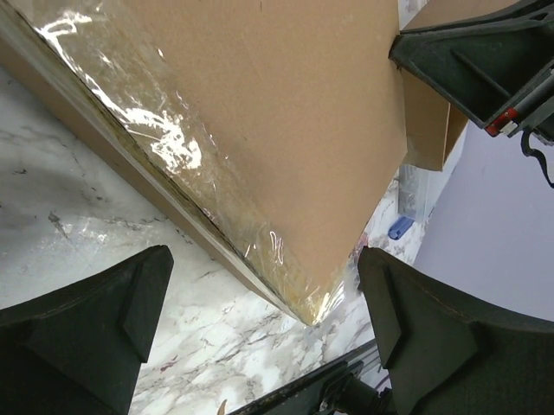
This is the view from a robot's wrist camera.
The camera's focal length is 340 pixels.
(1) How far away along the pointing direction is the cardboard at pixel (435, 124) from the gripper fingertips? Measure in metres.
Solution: 0.262 m
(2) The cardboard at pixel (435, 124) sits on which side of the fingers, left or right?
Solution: right
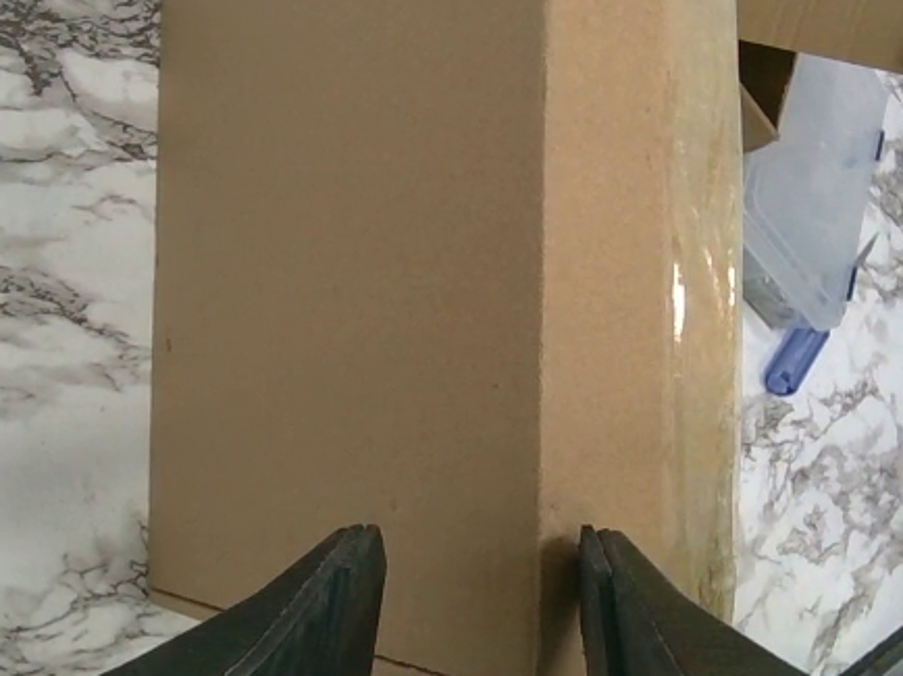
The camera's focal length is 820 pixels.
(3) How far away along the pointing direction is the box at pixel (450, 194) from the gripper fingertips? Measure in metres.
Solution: 0.063 m
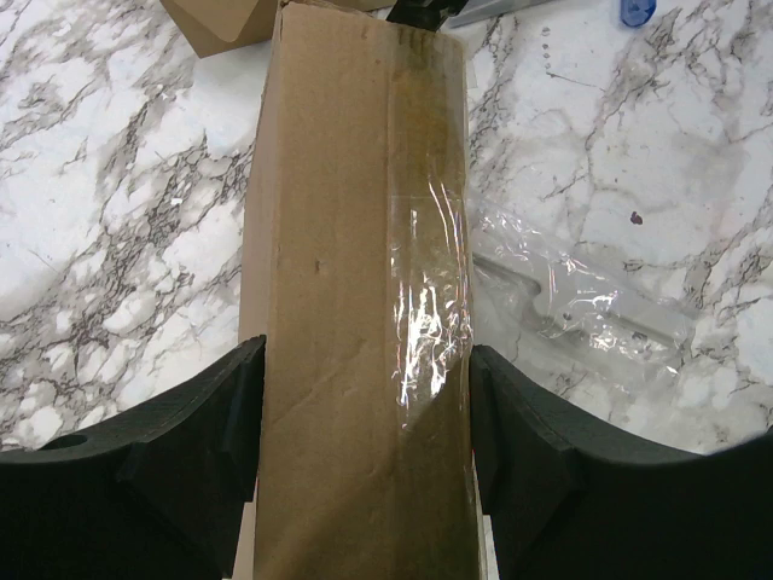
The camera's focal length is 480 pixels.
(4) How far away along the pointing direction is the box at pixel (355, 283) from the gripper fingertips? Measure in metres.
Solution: 0.009 m
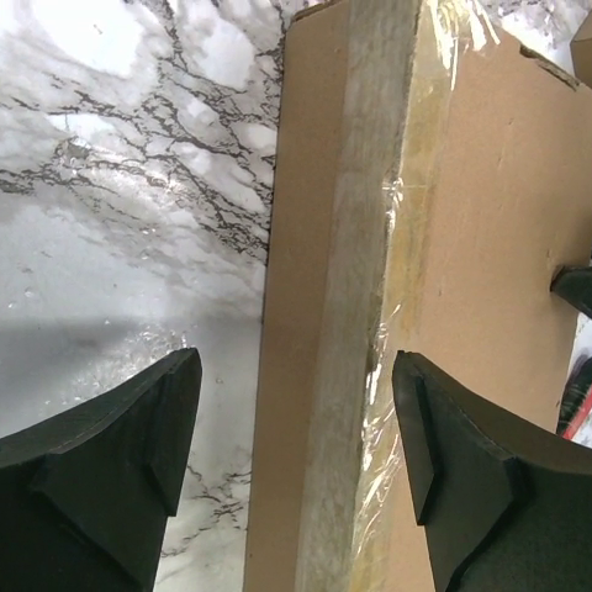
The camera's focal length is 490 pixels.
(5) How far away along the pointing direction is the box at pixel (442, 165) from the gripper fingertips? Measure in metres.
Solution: 0.057 m
